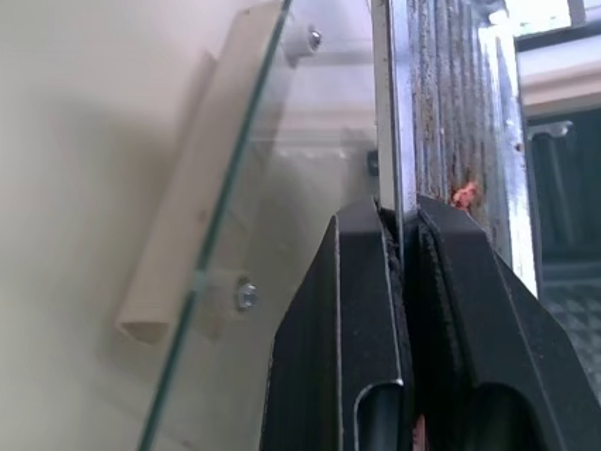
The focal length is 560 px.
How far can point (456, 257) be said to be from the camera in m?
0.071

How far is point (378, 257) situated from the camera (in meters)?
0.072

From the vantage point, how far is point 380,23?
8.6 cm

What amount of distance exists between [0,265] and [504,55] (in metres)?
0.198

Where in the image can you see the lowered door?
(236,258)

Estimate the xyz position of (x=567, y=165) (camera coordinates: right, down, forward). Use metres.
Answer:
(0.157, -0.035, 0.321)

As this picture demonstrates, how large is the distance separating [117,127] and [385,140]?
136mm

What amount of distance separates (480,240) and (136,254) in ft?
0.463

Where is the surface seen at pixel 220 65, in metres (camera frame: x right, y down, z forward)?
(-0.037, -0.074, 0.255)

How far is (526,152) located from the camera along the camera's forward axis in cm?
23.6

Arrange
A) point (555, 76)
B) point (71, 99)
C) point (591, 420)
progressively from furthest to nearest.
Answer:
point (555, 76), point (71, 99), point (591, 420)

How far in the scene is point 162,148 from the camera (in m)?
0.213

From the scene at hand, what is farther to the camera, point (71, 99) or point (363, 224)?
point (71, 99)

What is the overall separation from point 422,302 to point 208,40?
209 mm

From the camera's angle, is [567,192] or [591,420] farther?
[567,192]

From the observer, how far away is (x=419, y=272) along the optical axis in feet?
0.249

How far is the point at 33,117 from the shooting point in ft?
0.534

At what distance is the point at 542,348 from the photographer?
0.062m
